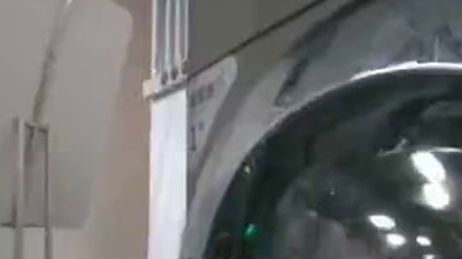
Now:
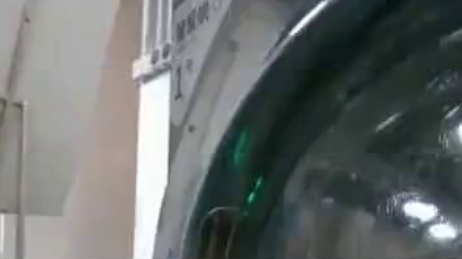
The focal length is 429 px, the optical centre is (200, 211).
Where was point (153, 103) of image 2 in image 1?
[164, 121]
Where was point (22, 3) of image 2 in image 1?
[47, 40]
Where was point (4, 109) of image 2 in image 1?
[32, 134]
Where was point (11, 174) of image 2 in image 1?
[38, 192]
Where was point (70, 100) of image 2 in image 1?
[89, 122]
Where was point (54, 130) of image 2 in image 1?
[75, 150]
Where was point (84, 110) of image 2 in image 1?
[101, 131]
